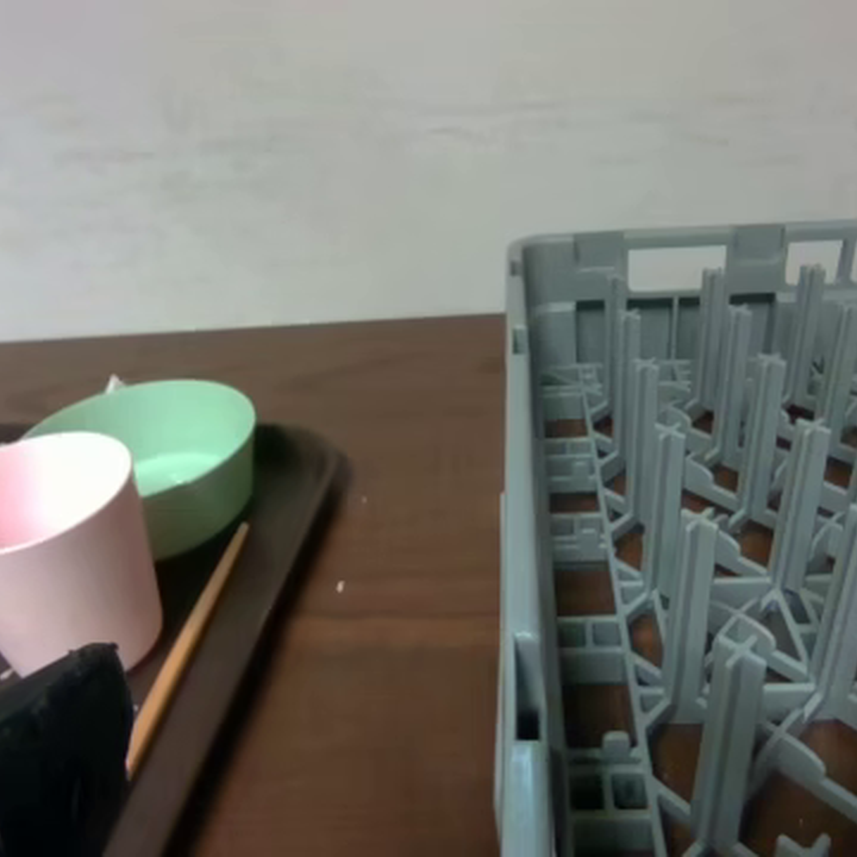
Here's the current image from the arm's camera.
forward reach from the gripper tips to the mint green bowl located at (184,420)	323 millimeters
end effector advance needed to reach the pink cup	195 millimeters
lateral gap from the gripper to the pink cup	192 millimeters to the left
sideways alignment to the mint green bowl	176 millimeters to the left
